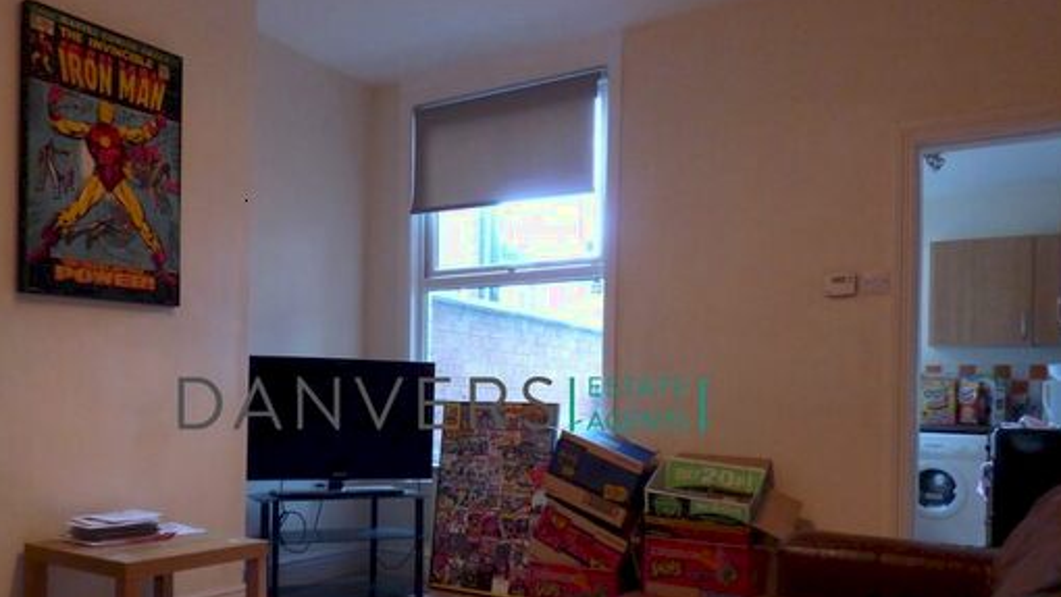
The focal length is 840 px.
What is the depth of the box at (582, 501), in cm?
369.0
